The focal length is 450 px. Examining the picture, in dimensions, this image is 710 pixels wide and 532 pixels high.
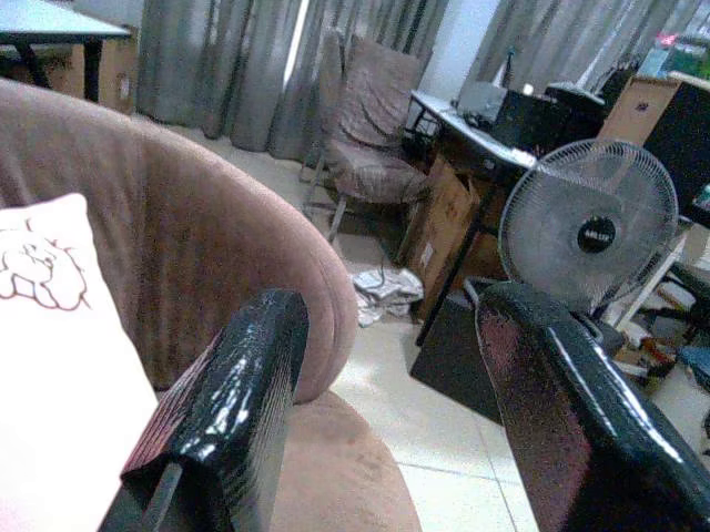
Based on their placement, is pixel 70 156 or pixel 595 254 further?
pixel 595 254

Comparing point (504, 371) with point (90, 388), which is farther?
point (90, 388)

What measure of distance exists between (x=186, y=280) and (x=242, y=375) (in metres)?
0.571

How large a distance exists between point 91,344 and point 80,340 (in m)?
0.011

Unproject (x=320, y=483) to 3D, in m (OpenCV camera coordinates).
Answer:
(-0.050, 0.277, 0.581)

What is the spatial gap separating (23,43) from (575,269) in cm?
132.0

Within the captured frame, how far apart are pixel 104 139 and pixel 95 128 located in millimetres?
17

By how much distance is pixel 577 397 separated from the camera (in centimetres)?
6.3

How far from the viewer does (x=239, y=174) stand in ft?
2.146

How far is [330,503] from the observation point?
1.838ft

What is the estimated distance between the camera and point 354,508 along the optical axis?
568mm

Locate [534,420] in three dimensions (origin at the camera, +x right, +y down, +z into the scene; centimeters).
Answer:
(2.9, 2.6, 7.6)

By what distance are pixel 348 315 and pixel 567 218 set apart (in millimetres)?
758

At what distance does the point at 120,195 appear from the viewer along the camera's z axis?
55.1 cm

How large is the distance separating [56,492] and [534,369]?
0.383 metres

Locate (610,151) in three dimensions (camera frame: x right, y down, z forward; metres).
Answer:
(0.637, -0.296, 1.142)

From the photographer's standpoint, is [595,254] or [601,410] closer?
[601,410]

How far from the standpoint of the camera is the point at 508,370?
0.287ft

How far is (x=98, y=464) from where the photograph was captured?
0.358 meters

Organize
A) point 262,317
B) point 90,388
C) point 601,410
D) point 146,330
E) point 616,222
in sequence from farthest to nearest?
point 616,222, point 146,330, point 90,388, point 262,317, point 601,410

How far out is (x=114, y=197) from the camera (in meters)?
0.547

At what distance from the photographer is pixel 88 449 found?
35.7cm

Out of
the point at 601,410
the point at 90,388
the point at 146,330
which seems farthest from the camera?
the point at 146,330
